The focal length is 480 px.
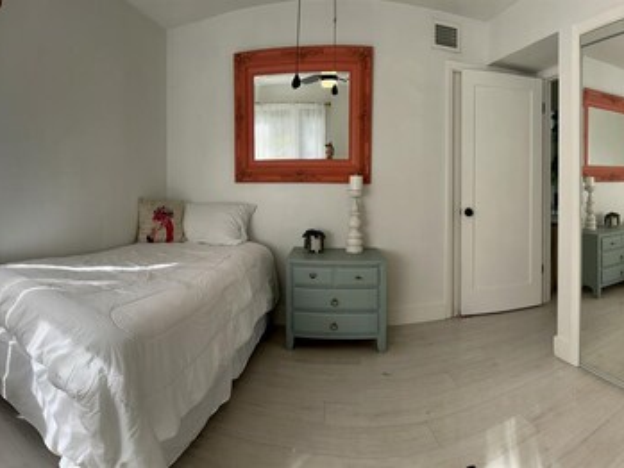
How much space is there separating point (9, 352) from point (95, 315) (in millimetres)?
808

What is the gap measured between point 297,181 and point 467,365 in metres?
1.71

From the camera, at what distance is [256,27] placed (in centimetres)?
358

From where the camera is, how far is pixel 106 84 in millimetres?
3078

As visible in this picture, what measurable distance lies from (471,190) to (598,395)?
5.70 ft

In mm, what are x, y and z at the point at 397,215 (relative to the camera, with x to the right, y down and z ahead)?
(629, -141, 3681)

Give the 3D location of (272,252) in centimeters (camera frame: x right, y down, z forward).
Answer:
(-32, 15, 363)

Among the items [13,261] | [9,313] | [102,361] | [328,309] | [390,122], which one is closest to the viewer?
[102,361]

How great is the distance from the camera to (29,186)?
102 inches

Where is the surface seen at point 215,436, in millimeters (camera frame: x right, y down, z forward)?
(-413, 852, 1964)

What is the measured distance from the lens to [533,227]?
407cm

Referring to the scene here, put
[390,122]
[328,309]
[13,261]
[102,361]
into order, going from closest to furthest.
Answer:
[102,361] → [13,261] → [328,309] → [390,122]

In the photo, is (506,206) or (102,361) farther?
(506,206)

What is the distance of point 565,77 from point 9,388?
3380 mm

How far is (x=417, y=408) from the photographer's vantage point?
2328mm

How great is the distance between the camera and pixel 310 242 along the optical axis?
3.39 m

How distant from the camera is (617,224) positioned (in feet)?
9.19

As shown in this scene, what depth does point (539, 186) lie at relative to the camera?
4.08 meters

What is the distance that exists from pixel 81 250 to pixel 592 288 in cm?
307

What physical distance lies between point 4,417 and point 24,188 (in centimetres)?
125

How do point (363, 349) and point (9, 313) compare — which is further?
point (363, 349)

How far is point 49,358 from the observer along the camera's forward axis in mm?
1507

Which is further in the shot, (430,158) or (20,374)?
(430,158)
